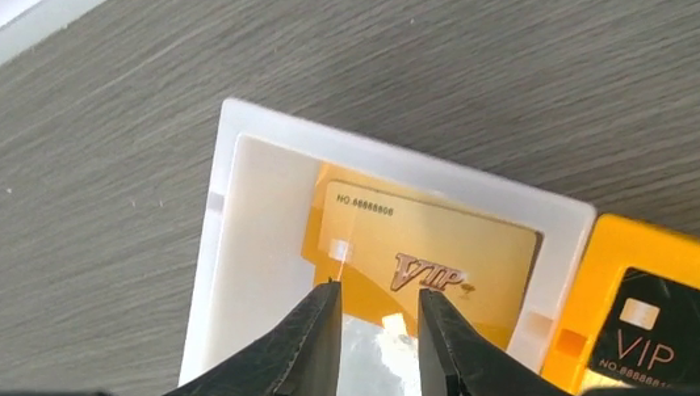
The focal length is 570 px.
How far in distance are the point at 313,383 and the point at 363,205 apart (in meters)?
0.135

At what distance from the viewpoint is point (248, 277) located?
0.219 m

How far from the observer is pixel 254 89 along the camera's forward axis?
0.283 meters

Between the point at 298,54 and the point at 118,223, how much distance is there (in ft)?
0.500

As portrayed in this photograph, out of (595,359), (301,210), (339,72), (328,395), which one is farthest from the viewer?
(339,72)

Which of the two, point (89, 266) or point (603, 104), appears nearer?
point (603, 104)

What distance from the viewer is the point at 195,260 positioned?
312 mm

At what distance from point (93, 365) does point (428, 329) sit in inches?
12.44

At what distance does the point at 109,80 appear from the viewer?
32.8 centimetres

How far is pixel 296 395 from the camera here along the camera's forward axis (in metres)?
0.080

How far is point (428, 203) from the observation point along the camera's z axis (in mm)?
215

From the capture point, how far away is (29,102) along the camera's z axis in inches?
14.25

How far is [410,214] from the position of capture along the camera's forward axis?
220mm

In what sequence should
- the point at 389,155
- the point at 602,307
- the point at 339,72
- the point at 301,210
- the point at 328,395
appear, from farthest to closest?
the point at 339,72 → the point at 301,210 → the point at 389,155 → the point at 602,307 → the point at 328,395

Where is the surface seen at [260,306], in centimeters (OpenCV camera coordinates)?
(-3.6, 4.4, 23.2)

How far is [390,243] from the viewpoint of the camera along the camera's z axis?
22.6cm

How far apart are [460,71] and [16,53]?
0.920 ft

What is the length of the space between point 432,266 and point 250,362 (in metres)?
0.136

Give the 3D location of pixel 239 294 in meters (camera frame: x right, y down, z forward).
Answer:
(-0.041, 0.037, 0.216)

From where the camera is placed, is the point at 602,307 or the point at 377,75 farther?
the point at 377,75

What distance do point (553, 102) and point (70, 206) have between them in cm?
28.7

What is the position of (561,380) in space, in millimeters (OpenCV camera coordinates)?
(58, 50, 148)

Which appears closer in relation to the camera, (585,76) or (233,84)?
(585,76)
